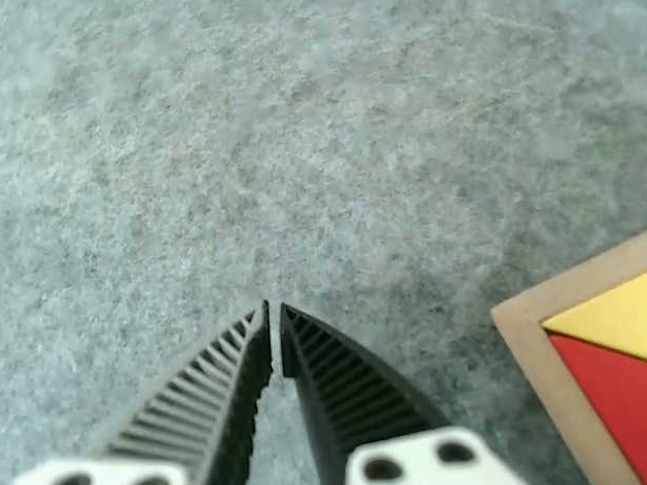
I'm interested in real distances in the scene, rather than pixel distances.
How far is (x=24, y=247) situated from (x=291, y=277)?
106 mm

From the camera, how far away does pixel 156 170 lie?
178mm

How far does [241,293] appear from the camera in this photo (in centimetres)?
16.3

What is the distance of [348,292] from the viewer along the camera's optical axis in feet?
0.513

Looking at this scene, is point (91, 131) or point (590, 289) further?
point (91, 131)

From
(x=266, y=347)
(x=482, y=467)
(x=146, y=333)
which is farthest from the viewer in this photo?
(x=146, y=333)

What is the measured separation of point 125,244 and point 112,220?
11 mm

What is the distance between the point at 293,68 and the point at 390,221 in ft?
0.227

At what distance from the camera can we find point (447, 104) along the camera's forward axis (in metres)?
0.163

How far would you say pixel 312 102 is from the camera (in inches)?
6.80

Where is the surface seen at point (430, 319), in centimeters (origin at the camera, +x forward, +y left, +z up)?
(15.0, -3.3, -2.4)

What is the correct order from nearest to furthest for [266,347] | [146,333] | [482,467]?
[482,467] → [266,347] → [146,333]

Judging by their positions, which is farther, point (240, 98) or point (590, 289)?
point (240, 98)

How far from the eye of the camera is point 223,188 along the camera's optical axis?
172mm

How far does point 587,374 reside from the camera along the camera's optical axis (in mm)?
120

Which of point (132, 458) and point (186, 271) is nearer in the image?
point (132, 458)

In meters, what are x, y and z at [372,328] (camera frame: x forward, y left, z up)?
(0.153, -0.016, -0.028)

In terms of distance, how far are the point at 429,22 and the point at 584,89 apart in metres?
0.057

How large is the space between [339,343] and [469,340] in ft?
0.177

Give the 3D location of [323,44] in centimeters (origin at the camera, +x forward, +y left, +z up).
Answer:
(17.6, 0.0, 7.4)

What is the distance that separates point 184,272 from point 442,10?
0.428ft

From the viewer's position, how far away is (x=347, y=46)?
174 mm

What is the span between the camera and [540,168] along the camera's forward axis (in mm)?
152
